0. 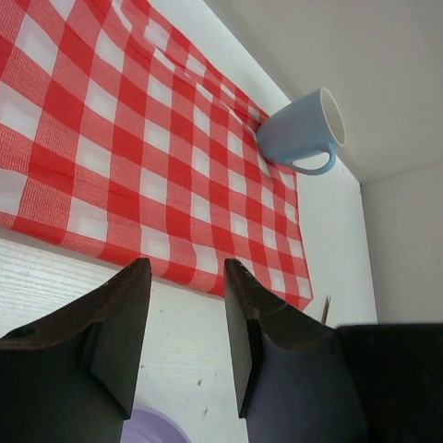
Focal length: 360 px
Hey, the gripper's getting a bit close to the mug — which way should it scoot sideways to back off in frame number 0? left
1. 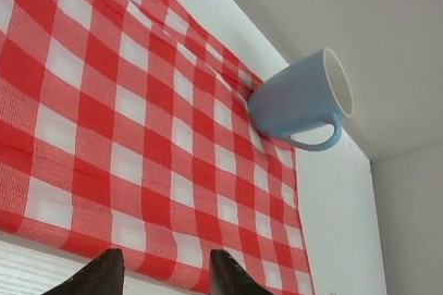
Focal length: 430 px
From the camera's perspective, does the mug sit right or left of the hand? right
